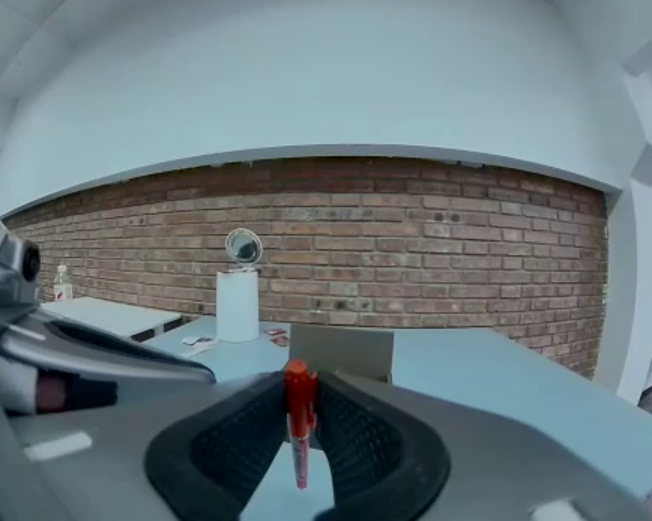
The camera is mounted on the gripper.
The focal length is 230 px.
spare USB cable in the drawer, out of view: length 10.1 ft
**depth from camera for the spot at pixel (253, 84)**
72.6 cm.

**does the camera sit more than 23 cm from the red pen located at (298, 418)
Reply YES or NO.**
NO.

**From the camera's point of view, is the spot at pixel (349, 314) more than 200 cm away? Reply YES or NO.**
NO.

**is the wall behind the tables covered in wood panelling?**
No, it's brick.

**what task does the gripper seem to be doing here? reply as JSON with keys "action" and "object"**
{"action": "holding", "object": "red marker"}

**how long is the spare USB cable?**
The spare USB cable is 10.1 ft long.

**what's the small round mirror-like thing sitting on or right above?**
It's on top of the white cylinder on the table.

